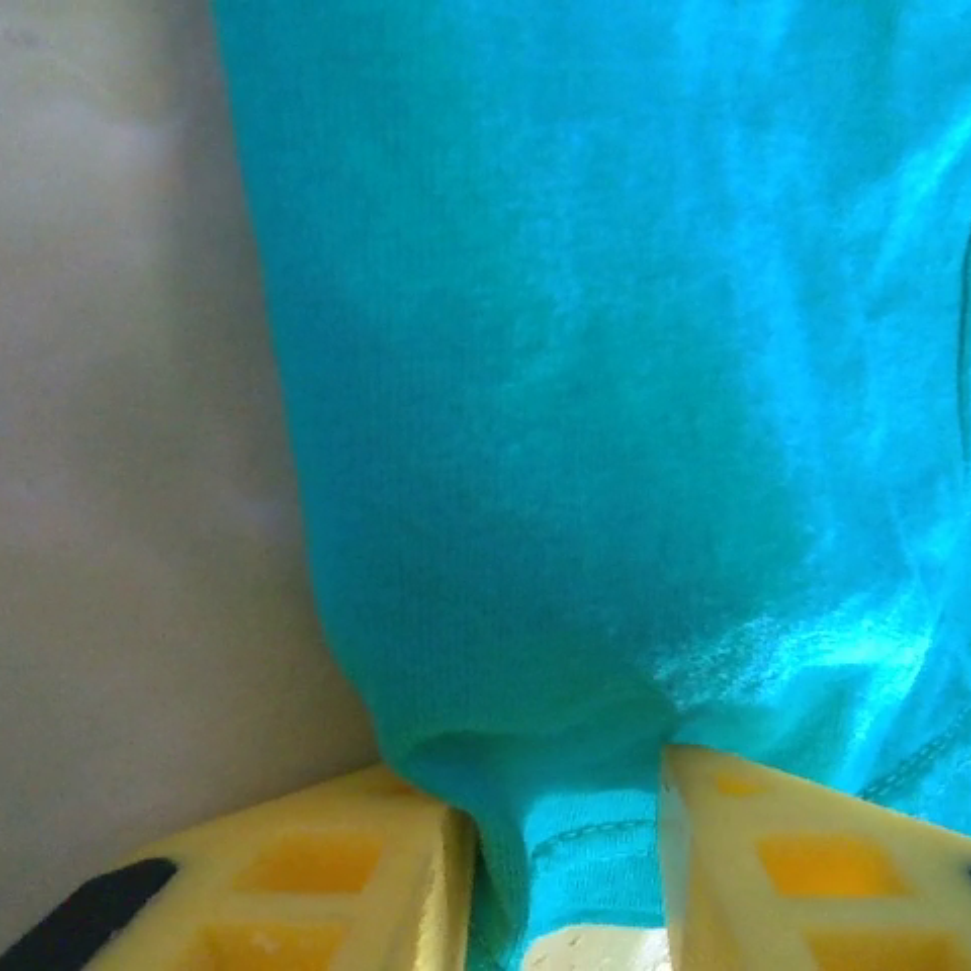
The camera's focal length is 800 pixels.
Q1. For the fingertips to meet the teal cloth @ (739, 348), what sideways, vertical and forward/back shift is required (metres)? A rough figure will do.
A1. I'd say 0.02 m right, 0.04 m up and 0.01 m forward.

